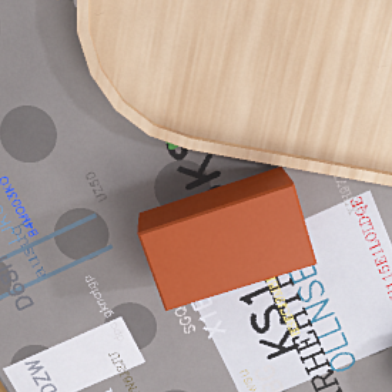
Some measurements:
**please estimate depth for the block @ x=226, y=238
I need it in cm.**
around 32.3cm

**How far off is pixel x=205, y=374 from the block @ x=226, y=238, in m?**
around 0.091m

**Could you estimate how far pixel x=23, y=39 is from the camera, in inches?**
around 13.1in

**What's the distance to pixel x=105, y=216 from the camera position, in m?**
around 0.354m

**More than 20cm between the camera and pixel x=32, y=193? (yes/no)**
yes

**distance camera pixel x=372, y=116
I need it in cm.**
around 34.6cm

